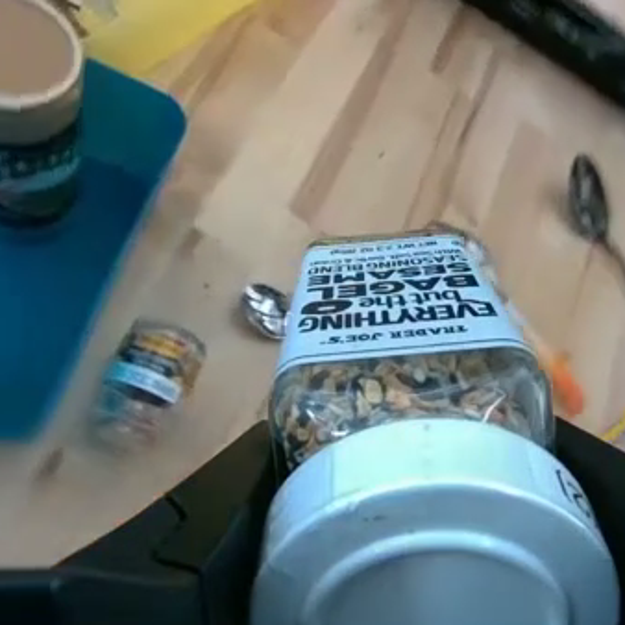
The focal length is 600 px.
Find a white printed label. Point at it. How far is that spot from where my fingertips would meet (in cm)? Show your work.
Where the fingertips would meet: pixel (406, 443), depth: about 11.0 cm
White printed label: pixel (396, 296), depth: about 11.2 cm
Forward = object depth - fingertip depth = 11.2 - 11.0 = 0.2 cm
Right of the fingertips: about -0.2 cm
Down from the fingertips: about -2.7 cm
Total distance = sqrt(forward^2 + right^2 + down^2) = sqrt(0.2^2 + (-0.2)^2 + (-2.7)^2) = 2.7 cm
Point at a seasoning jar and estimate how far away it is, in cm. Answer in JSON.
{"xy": [439, 564], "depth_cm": 6.6}
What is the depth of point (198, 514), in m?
0.069
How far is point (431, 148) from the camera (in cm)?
45.0
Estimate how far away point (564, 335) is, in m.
0.441
